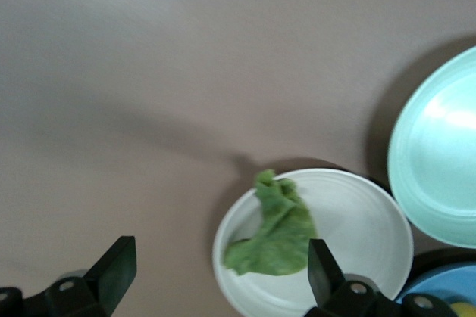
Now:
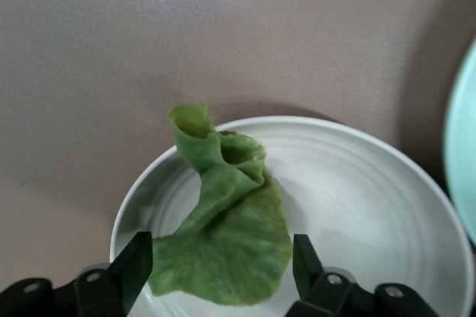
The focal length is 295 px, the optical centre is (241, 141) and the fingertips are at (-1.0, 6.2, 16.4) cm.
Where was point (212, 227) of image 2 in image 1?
[271, 230]
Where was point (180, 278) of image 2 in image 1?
[251, 264]
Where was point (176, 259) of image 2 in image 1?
[250, 253]
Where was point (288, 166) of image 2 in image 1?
[309, 190]
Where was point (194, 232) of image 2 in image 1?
[262, 235]
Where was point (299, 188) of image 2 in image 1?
[316, 201]
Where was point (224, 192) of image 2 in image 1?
[279, 211]
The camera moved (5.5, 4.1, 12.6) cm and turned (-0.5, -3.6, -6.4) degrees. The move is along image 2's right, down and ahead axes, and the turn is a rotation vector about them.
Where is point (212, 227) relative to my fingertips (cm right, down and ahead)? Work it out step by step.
Same point in image 1: (271, 230)
Lens distortion: small
Corrected for the turn = (271, 230) rotated by (0.5, 3.6, 6.4) degrees = (280, 232)
Parallax in x = 280 - 212 = 68 px
Pixels from centre = 280 - 241 = 39 px
Depth = (focal length * move right - pixels from centre * move ahead) / parallax = (295 * 5.5 - 39 * 12.6) / 68 = (1622.5 - 491.4) / 68 = 1131.1 / 68 = 16.6 cm
Right of the camera = (x - centre x) * depth / focal length = (212 - 241) * 16.6 / 295 = -1.6 cm
Down from the camera = (y - centre y) * depth / focal length = (227 - 141) * 16.6 / 295 = 4.8 cm
Offset = (right, down, depth) - fingertips = (-1.6, 4.8, 16.6) - (-1.0, 6.2, 16.4) = (-0.6, -1.4, 0.2) cm
Is that point where the fingertips would close? maybe
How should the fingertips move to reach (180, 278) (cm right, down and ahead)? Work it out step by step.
Same point in image 1: (251, 264)
Lens distortion: small
Corrected for the turn = (251, 264) rotated by (0.5, 3.6, 6.4) degrees = (256, 263)
Parallax in x = 256 - 180 = 76 px
Pixels from centre = 256 - 241 = 15 px
Depth = (focal length * move right - pixels from centre * move ahead) / parallax = (295 * 5.5 - 15 * 12.6) / 76 = (1622.5 - 189) / 76 = 1433.5 / 76 = 18.9 cm
Right of the camera = (x - centre x) * depth / focal length = (180 - 241) * 18.9 / 295 = -3.9 cm
Down from the camera = (y - centre y) * depth / focal length = (278 - 141) * 18.9 / 295 = 8.8 cm
Offset = (right, down, depth) - fingertips = (-3.9, 8.8, 18.9) - (-1.0, 6.2, 16.4) = (-2.9, 2.6, 2.5) cm
Is that point where the fingertips would close? no
